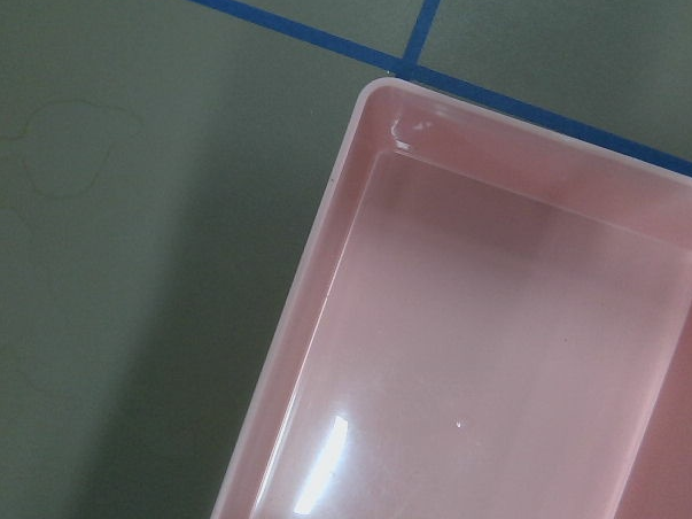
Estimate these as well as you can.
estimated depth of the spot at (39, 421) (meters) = 0.360
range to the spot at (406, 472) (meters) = 0.342
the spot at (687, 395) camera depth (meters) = 0.312
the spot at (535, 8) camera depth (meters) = 0.340
